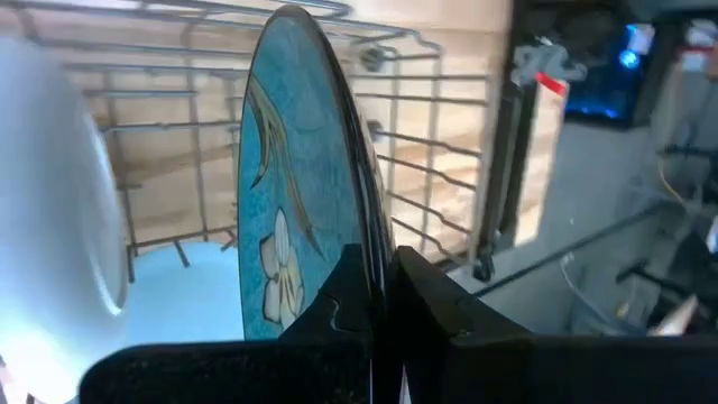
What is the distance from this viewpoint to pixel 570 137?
2397mm

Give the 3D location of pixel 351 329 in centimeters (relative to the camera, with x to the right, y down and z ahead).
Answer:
(-0.1, 2.2, 6.1)

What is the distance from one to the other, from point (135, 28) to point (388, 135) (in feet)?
0.954

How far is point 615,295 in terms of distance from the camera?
3836 millimetres

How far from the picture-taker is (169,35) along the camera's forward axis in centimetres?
30.4

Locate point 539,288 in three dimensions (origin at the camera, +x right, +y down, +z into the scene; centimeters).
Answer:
(140.4, 69.5, 281.4)

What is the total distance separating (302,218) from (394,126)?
361mm

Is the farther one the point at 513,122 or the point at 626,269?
the point at 626,269

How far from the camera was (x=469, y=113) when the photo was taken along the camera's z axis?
1.783 ft

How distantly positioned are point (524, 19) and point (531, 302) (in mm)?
2759

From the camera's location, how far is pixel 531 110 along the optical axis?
60.1 centimetres

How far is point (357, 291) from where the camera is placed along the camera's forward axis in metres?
0.075

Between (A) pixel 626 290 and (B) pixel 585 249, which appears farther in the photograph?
(A) pixel 626 290

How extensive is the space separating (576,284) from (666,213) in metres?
1.298

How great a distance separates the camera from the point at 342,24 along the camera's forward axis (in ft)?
1.269

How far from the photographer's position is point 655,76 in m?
1.718

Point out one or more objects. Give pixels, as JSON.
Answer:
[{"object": "light flower motif", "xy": [282, 272]}]

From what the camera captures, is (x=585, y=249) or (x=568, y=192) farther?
(x=585, y=249)
